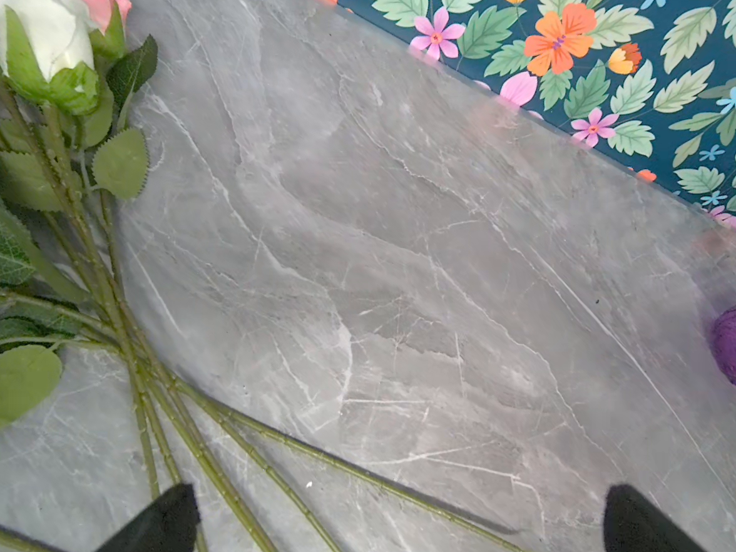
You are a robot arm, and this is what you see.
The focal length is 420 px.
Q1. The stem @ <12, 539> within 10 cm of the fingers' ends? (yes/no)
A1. No.

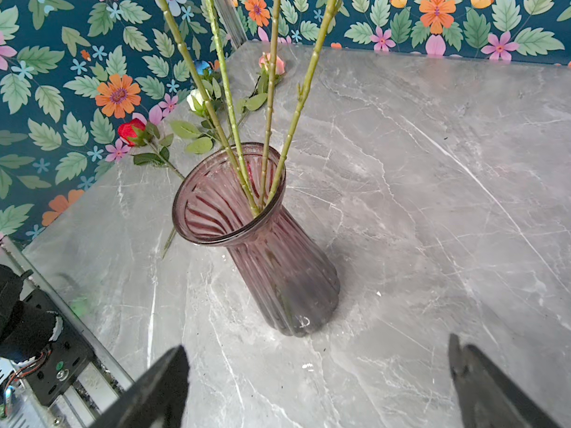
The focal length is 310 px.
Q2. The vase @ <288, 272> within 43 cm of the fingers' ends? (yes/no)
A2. Yes.

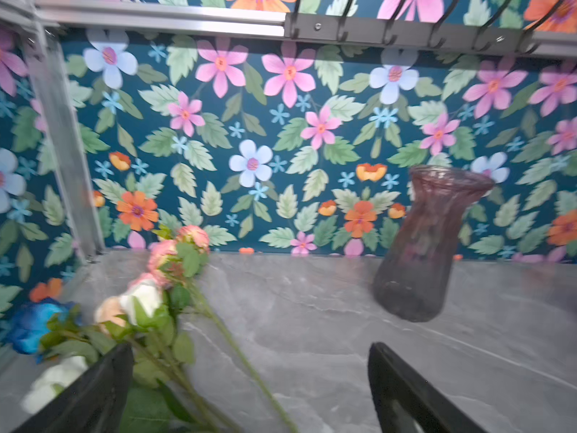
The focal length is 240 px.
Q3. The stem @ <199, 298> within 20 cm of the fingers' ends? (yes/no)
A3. No.

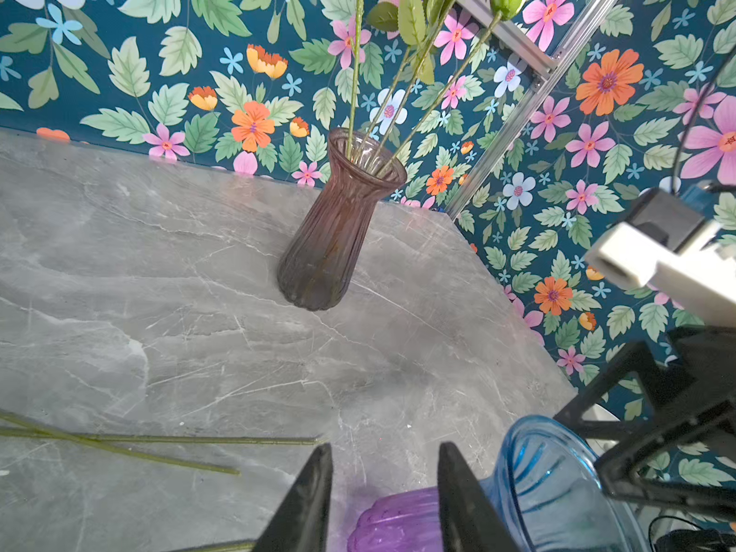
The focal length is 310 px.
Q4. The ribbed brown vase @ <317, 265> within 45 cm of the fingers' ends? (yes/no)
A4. Yes.

